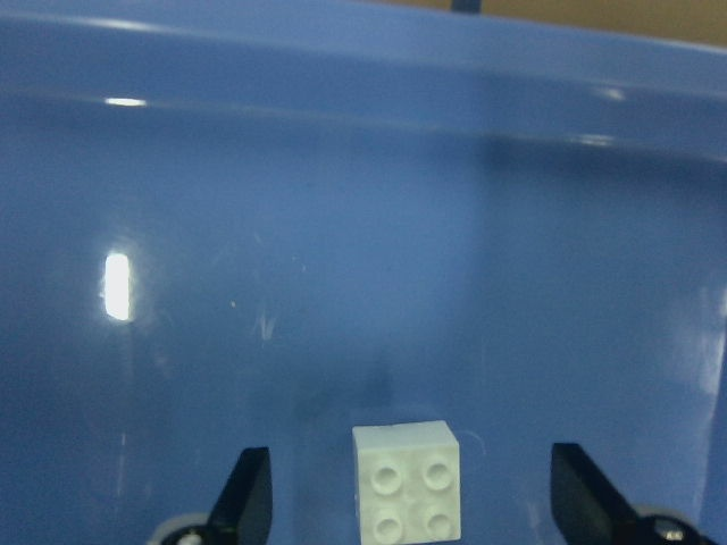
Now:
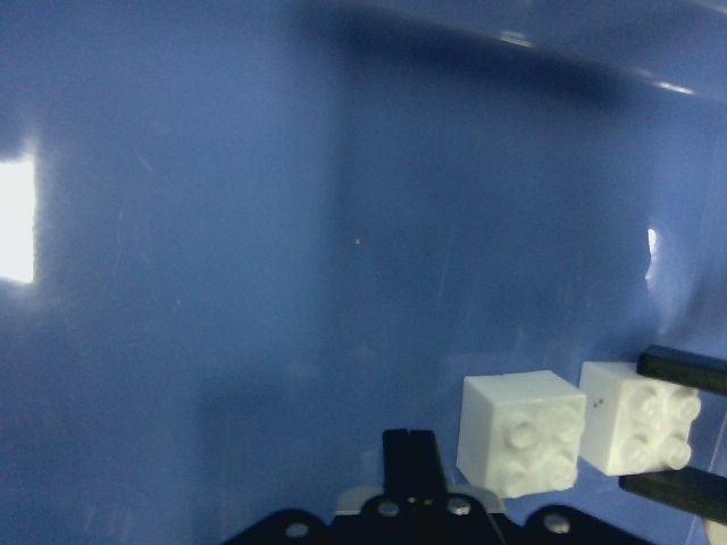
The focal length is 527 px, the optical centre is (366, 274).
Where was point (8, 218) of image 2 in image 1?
out of view
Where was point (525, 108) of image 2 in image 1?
[381, 182]
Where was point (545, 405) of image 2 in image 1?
[410, 452]
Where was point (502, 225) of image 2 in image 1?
[373, 285]
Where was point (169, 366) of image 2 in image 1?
[81, 412]
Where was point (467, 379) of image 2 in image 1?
[354, 428]
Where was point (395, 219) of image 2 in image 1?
[269, 284]
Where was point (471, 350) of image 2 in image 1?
[356, 400]
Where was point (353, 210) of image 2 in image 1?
[230, 278]
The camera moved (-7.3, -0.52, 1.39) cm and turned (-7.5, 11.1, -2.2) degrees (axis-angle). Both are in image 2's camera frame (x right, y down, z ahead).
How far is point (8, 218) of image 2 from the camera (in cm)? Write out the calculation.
In image 1: out of view, so can't triangulate
Depth: about 12.2 cm
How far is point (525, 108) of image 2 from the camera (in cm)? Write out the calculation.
In image 1: (381, 182)
Lens distortion: small
With the camera's turn undone = (381, 182) rotated by (7.5, -11.1, 2.2) degrees = (282, 106)
Disparity in x = 282 - 525 = -243 px
Pixels from centre = 282 - 366 = -84 px
Depth = (focal length * move right - pixels from centre * move ahead) / disparity = (527 * (-7.3) - (-84) * 1.39) / (-243) = (-3847.1 - (-116.76)) / (-243) = -3730.34 / (-243) = 15.4 cm
